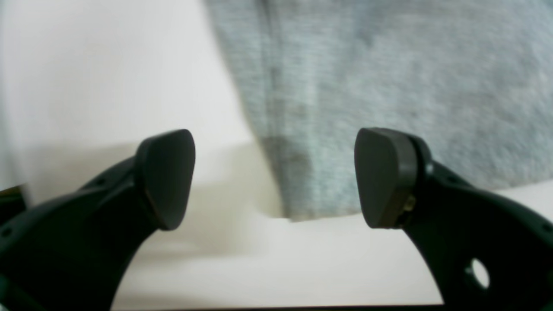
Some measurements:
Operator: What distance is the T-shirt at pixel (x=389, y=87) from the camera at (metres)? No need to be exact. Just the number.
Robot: 0.14
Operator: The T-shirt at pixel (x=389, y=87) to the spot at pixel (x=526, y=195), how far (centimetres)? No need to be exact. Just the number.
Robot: 10
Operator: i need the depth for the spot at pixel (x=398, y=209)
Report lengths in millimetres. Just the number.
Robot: 73
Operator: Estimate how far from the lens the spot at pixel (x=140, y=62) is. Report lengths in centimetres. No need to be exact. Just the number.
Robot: 18
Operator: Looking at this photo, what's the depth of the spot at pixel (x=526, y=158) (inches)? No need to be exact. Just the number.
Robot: 5
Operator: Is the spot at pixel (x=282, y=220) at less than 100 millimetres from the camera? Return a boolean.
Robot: false
